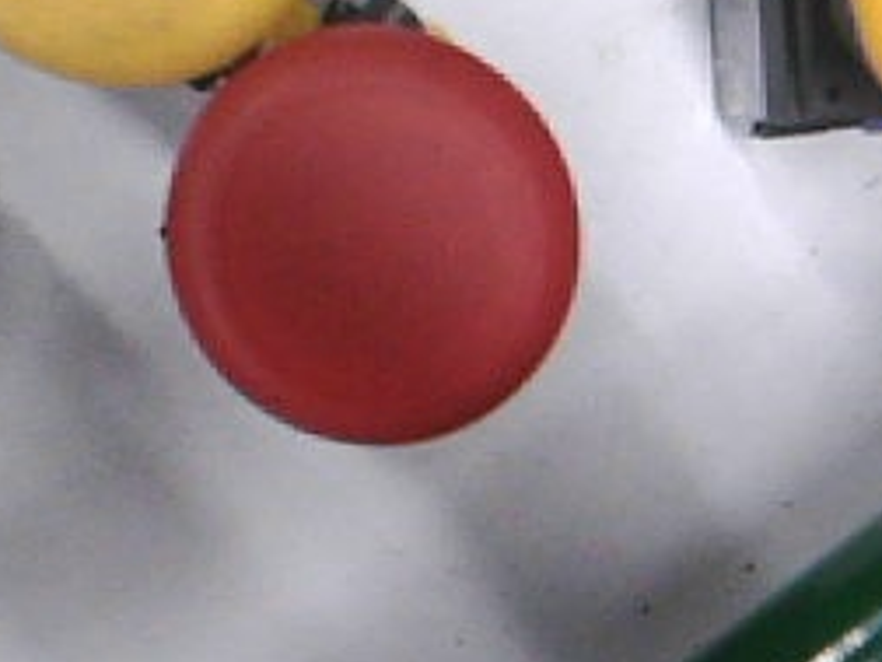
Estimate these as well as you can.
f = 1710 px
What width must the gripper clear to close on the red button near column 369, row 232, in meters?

Approximately 0.037 metres.

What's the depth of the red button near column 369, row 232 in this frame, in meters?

0.158 metres from the camera.

